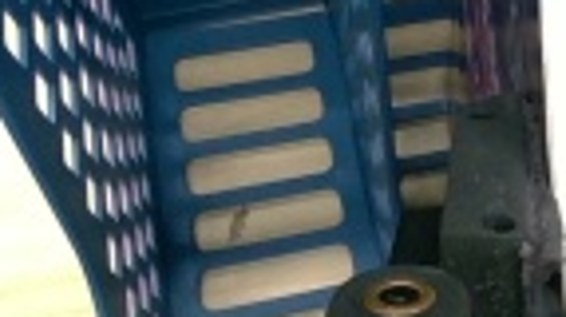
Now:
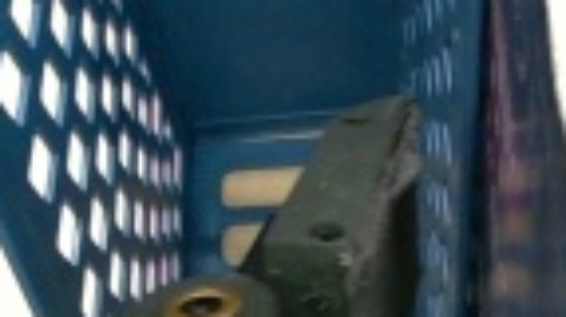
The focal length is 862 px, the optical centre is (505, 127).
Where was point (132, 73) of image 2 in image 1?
out of view
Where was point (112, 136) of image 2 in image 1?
[68, 18]
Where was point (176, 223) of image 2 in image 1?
[136, 105]
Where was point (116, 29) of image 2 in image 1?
out of view
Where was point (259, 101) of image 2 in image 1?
out of view
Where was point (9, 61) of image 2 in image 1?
out of view
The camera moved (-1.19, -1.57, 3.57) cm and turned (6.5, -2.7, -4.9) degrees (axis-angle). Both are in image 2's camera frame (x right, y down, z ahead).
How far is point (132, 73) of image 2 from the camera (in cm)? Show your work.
In image 1: out of view, so can't triangulate
Depth by eye ≈ 24.9 cm
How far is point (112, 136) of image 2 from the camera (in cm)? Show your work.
In image 1: (68, 18)
Lens distortion: small
With the camera's turn undone = (68, 18) rotated by (-6.5, 2.7, 4.9) degrees = (128, 84)
Parallax in y = 84 - 136 = -52 px
Pixels from centre = 84 - 127 = -43 px
Depth = (focal length · move down - pixels from centre · move ahead) / parallax = (862 · (-1.57) - (-43) · 3.57) / (-52) = (-1353.34 - (-153.51)) / (-52) = -1199.83 / (-52) = 23.1 cm
